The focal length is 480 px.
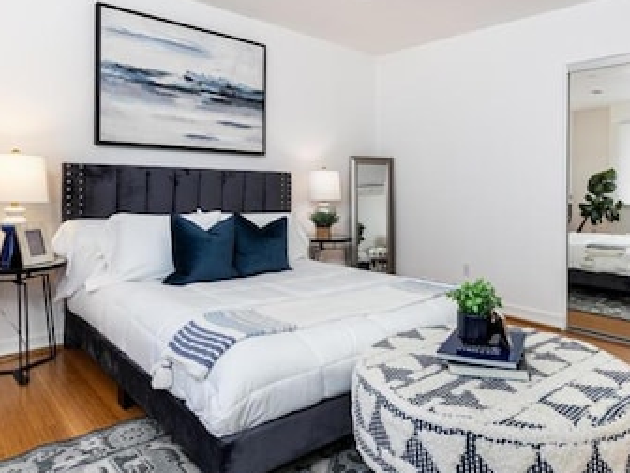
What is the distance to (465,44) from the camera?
169 inches

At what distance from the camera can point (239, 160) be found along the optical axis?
14.3ft

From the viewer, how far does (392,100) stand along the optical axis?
5128 millimetres

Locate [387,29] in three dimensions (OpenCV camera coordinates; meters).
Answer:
(0.70, -1.97, 4.30)

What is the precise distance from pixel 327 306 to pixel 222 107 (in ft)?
7.91

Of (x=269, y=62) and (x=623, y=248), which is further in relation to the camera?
(x=269, y=62)

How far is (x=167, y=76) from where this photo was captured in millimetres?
3862

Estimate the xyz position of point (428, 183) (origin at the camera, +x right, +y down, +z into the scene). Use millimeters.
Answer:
(1197, -565, 4809)

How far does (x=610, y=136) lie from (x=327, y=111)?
269cm

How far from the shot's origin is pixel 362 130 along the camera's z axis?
525 cm

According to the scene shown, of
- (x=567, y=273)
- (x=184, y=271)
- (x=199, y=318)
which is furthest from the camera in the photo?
(x=567, y=273)

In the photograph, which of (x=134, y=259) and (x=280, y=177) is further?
(x=280, y=177)

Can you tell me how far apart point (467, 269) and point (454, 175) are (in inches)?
35.9

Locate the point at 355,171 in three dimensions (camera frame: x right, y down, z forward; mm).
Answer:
(458, -703, 5024)

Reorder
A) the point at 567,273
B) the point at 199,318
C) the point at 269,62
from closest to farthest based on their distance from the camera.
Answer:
the point at 199,318, the point at 567,273, the point at 269,62

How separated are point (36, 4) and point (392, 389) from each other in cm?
342

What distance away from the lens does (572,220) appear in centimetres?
368

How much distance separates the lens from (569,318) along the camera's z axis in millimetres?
3793

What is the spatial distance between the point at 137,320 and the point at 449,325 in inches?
58.7

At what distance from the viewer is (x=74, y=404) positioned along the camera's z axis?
2.91 m

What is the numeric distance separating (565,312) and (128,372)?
317 centimetres

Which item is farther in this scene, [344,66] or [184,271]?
[344,66]

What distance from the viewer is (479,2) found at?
3514mm
